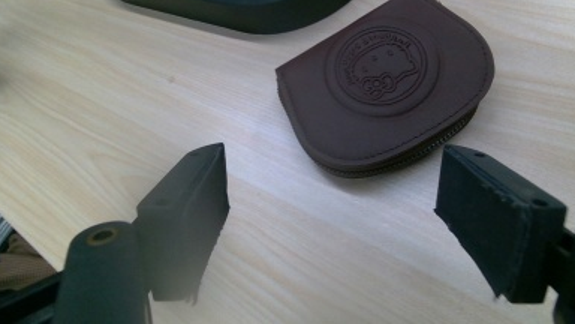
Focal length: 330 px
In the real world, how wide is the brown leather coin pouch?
4.2 inches
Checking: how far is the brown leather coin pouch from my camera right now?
6.7 inches
